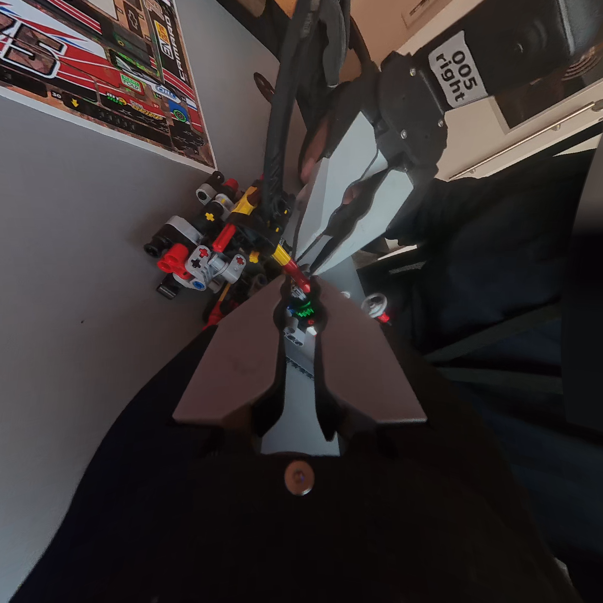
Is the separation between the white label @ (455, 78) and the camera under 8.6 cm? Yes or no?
no
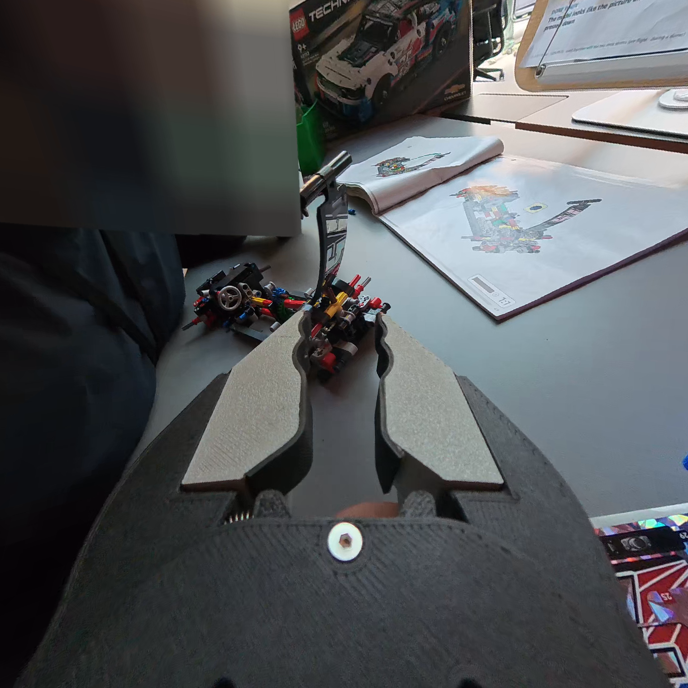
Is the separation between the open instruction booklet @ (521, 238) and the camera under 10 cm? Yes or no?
no
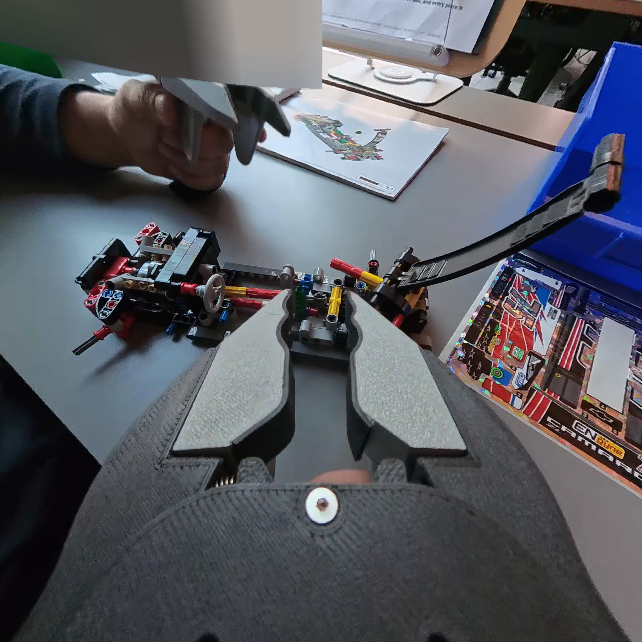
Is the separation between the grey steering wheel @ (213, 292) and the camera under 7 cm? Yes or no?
no
